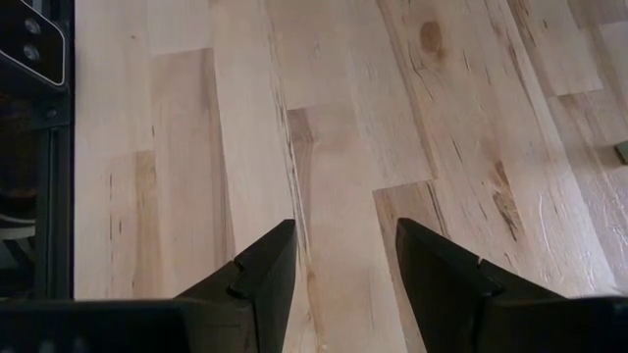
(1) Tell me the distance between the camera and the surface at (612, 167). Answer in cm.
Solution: 20.6
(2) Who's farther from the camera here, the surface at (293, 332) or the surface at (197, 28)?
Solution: surface at (197, 28)
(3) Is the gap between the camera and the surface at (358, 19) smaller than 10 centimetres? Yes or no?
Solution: no
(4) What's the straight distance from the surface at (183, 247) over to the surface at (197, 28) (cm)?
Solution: 15.6
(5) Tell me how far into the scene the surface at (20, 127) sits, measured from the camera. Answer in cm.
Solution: 21.3
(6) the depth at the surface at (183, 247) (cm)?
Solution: 19.2
